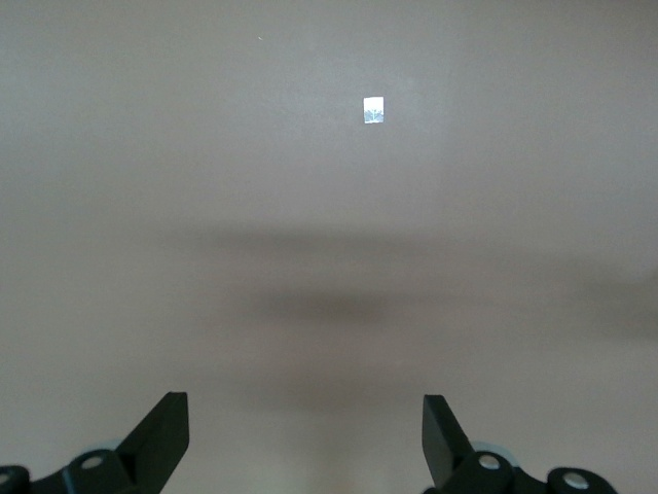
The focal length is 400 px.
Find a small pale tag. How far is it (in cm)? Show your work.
Pixel: (374, 110)
Edges: (373, 97), (373, 122)
Apparent span = 122 − 97 = 25 px
True span ≈ 3.1 cm
Distance = focal length × true span / apparent span = 400 × 3.1 / 25 = 49.6 cm
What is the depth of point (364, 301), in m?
0.558
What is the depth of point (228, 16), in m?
0.478
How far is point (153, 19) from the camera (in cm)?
48.0
